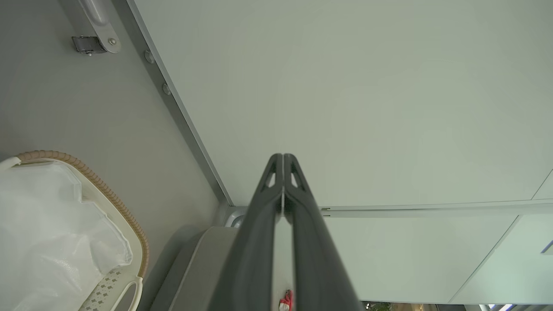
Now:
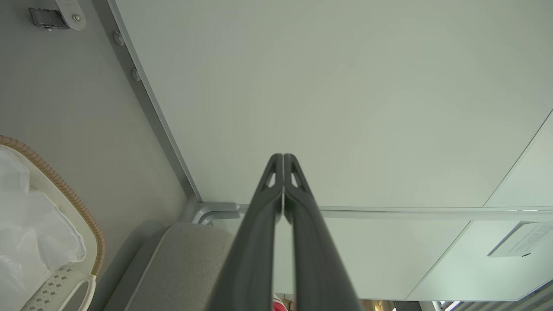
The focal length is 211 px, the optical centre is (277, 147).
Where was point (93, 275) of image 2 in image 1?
[140, 277]
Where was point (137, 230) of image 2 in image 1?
[175, 234]
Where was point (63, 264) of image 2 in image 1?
[113, 267]
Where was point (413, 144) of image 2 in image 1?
[449, 135]
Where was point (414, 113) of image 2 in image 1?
[448, 103]
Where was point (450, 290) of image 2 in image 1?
[498, 293]
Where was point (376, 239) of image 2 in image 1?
[414, 239]
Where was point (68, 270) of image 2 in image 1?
[117, 273]
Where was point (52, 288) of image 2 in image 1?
[104, 290]
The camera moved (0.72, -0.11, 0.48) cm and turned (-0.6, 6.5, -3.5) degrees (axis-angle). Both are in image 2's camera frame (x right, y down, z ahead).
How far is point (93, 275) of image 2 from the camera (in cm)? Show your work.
Same point in image 1: (140, 277)
Lens distortion: too large to triangulate
Depth by eye: about 34.6 cm
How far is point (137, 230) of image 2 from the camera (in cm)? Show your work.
Same point in image 1: (175, 234)
Lens distortion: small
With the camera's turn undone = (175, 234) rotated by (0.6, -6.5, 3.5) degrees = (139, 230)
Disparity in x = 139 - 137 = 2 px, too small to triangulate
Depth by eye: about 64.5 cm
